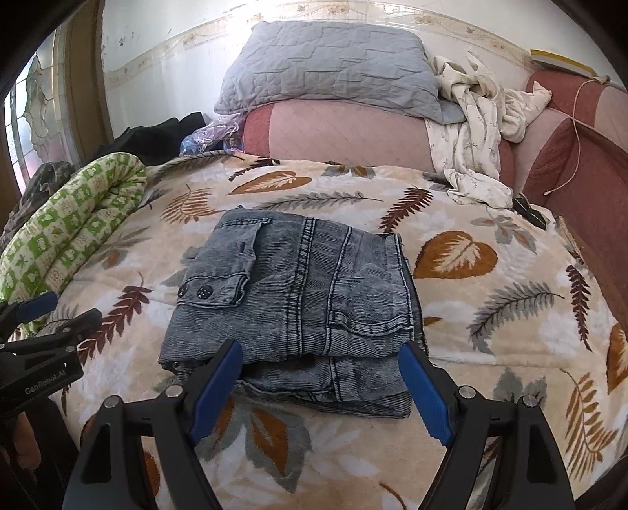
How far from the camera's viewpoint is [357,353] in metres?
0.163

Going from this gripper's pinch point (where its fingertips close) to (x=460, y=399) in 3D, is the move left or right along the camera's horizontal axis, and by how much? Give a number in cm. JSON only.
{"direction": "right", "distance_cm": 4.8}

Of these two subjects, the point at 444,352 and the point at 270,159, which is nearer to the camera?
the point at 444,352

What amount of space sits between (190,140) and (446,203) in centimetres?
71.9

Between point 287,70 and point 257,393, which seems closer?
point 257,393

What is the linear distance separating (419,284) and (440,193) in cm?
31.9

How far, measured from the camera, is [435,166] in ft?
1.692

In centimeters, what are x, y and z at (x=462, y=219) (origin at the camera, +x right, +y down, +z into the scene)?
(27.9, -11.1, 39.7)

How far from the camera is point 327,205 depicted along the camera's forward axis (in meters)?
0.413

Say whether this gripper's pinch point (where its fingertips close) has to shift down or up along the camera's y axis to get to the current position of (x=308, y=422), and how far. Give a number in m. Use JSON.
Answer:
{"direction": "down", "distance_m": 0.081}

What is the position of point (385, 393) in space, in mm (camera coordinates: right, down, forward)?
(48, 84, 154)

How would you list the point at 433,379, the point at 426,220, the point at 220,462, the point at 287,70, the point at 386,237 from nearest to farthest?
1. the point at 433,379
2. the point at 220,462
3. the point at 386,237
4. the point at 426,220
5. the point at 287,70

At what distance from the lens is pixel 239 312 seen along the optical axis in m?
0.173

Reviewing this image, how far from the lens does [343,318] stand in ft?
0.577

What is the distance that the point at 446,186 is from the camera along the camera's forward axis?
0.499 meters

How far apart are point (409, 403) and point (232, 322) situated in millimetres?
149

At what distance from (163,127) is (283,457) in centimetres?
94.0

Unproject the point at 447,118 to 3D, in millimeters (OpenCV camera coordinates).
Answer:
(326, -400, 447)

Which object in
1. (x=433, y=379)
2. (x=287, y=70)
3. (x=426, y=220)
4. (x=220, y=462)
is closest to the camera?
(x=433, y=379)

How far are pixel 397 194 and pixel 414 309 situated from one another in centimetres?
34.3

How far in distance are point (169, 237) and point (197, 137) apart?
1.422 feet

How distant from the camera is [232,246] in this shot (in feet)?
0.704

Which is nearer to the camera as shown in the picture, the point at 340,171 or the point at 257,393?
the point at 257,393

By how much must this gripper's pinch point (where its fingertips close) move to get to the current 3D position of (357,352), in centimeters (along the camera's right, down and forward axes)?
(2.7, 1.7, 3.4)

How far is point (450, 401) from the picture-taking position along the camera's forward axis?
0.065m

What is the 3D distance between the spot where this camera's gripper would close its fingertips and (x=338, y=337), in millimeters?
37

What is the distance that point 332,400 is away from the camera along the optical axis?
0.515 ft
